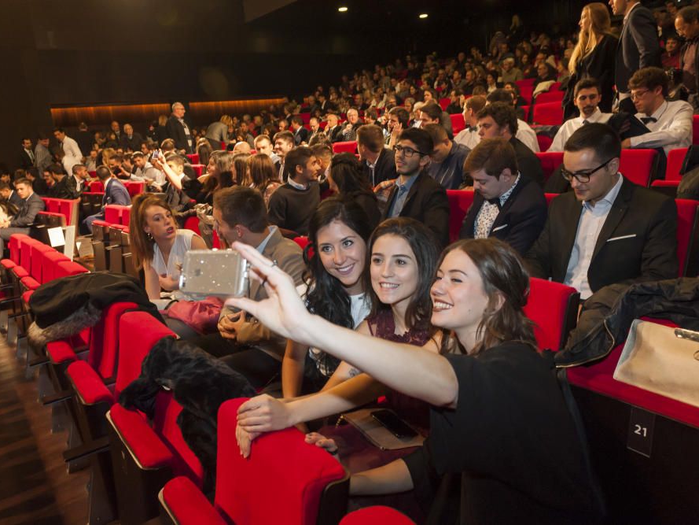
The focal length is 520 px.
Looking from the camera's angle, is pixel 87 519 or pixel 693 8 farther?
pixel 693 8

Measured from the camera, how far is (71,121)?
42.5 feet

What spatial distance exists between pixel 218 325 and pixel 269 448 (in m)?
1.44

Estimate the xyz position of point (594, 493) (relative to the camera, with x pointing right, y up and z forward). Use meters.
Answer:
(0.49, -0.46, 1.03)

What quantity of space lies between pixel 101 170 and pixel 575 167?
263 inches

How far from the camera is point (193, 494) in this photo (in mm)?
1198

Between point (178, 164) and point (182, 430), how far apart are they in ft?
14.1

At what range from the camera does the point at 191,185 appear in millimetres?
5113

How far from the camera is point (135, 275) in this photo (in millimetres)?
4102

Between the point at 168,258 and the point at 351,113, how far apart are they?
4.43 m

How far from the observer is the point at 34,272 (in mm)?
3869

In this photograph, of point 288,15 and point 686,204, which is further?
point 288,15

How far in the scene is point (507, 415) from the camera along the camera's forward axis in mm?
900

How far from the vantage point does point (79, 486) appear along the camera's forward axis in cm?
226

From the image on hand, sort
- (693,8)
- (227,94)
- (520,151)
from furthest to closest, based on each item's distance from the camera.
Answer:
(227,94), (693,8), (520,151)

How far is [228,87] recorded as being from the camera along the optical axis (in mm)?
14320

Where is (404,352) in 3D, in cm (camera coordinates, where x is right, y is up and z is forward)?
(9, -14, 83)

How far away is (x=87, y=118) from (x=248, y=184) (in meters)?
11.0

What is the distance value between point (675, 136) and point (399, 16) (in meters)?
10.6

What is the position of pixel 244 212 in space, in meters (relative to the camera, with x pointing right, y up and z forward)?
(-0.46, 0.22, 2.30)

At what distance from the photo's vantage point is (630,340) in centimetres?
127

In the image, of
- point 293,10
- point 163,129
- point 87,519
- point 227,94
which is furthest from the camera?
point 227,94

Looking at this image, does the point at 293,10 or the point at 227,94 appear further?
the point at 227,94
